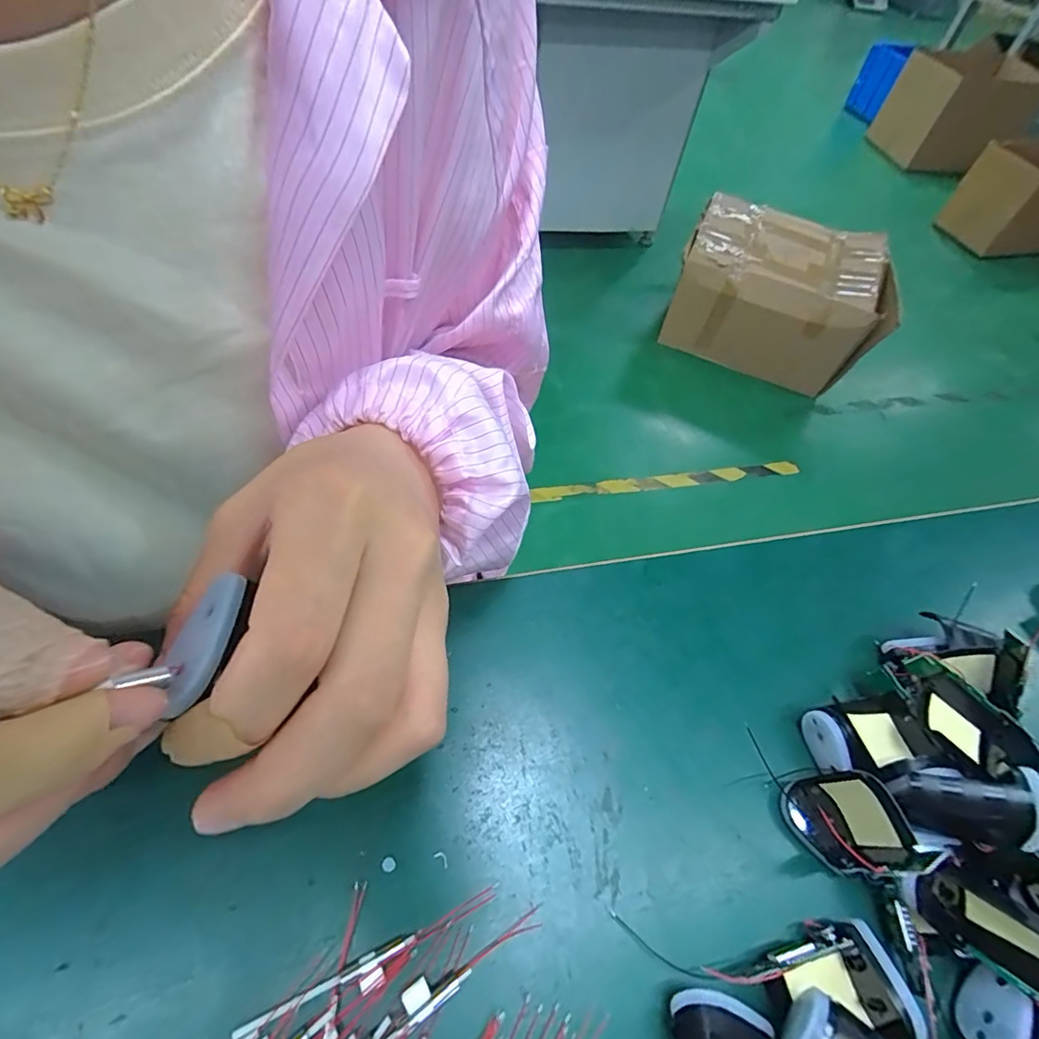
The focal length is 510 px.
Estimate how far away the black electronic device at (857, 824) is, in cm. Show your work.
Opposite edges: (785, 824), (907, 824)
True span ≈ 4.9 cm
Span in the image = 907 - 785 = 122 px
Distance from the camera = focal length · true span / span in the image = 510 · 4.9 / 122 = 20.5 cm
